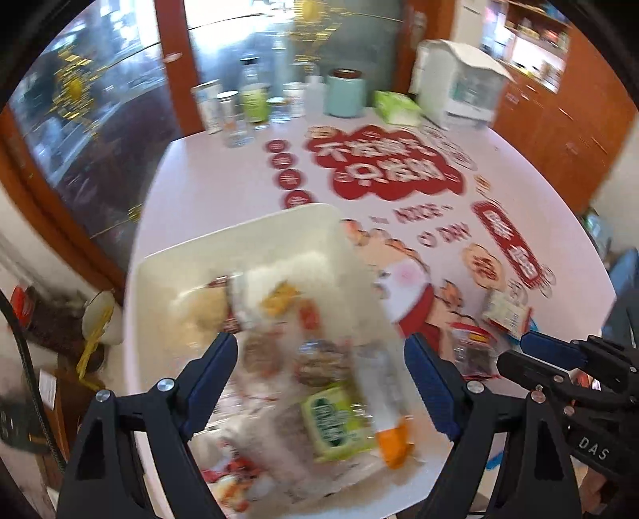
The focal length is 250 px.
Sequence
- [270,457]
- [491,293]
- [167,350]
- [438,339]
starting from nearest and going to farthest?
[270,457], [167,350], [438,339], [491,293]

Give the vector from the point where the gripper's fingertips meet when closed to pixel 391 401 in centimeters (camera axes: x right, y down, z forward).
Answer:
(6.5, 8.0, 5.8)

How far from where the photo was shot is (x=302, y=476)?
0.157 m

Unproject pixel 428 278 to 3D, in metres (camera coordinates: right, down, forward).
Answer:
(0.155, 0.011, 0.321)

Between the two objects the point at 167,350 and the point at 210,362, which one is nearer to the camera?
the point at 210,362

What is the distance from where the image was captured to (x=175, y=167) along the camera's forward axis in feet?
1.532

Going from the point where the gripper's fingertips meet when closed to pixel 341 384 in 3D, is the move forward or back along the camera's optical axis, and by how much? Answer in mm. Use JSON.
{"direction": "forward", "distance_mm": 67}

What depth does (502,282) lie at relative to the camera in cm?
31.8

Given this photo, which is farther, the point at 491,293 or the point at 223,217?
the point at 223,217

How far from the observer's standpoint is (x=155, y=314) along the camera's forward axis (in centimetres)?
24.1

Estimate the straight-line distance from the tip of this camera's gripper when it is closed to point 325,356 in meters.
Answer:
0.092

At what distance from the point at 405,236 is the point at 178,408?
361 mm

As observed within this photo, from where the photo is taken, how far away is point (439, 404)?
0.069 metres

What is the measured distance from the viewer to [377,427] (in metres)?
0.180

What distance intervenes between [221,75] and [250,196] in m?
0.415

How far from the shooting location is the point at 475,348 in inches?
9.98

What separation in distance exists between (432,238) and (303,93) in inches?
19.00

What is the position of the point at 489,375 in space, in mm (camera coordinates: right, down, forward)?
(207, 126, 224)

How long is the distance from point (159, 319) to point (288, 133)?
49.3 centimetres

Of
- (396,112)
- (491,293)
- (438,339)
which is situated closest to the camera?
(438,339)

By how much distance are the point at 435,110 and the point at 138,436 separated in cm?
96.8

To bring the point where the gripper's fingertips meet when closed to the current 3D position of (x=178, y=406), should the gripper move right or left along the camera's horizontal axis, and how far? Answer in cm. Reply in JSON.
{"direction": "left", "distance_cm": 4.5}

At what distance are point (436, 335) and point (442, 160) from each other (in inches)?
16.93

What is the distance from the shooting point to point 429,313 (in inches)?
11.57

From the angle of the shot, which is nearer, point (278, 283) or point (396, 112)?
point (278, 283)

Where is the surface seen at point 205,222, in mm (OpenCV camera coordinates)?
(-186, -80, 372)

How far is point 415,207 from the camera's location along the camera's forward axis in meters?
0.396
